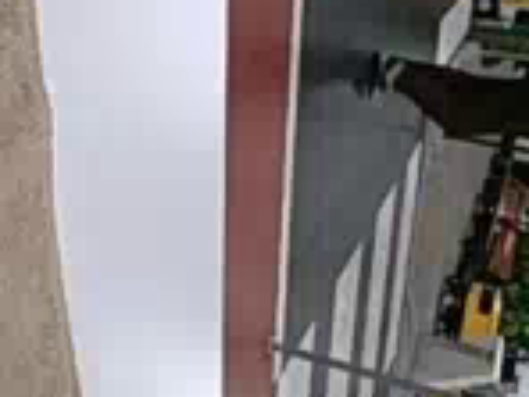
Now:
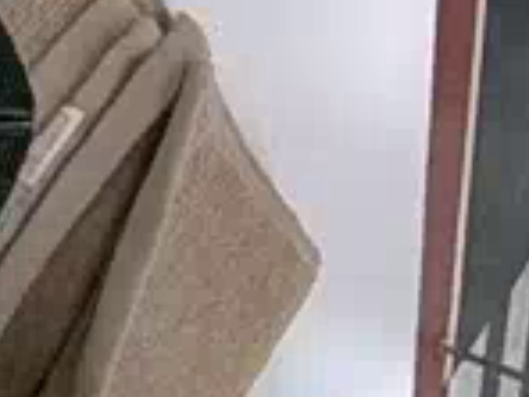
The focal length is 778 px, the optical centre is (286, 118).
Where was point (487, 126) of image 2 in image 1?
[307, 123]
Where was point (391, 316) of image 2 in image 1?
[192, 281]
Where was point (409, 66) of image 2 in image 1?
out of view
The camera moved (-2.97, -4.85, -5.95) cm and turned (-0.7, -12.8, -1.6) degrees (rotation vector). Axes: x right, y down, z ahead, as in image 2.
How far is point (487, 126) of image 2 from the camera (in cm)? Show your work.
Same point in image 1: (307, 123)
Lens distortion: small
Corrected for the turn = (307, 123) rotated by (0.7, 12.8, 1.6) degrees = (485, 117)
Shift in y = 117 - 126 = -9 px, too small to triangulate
Depth by eye ≈ 361.3 cm
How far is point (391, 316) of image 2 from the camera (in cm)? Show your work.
Same point in image 1: (192, 281)
Lens distortion: small
Corrected for the turn = (192, 281) rotated by (0.7, 12.8, 1.6) degrees = (362, 270)
Shift in y = 270 - 316 = -46 px
Pixels from centre = 270 - 118 = 152 px
Depth = (focal length * move down - pixels from centre * move ahead) / shift = (778 * (-4.85) - 152 * (-5.95)) / (-46) = (-3773.3 - (-904.4)) / (-46) = -2868.9 / (-46) = 62.4 cm
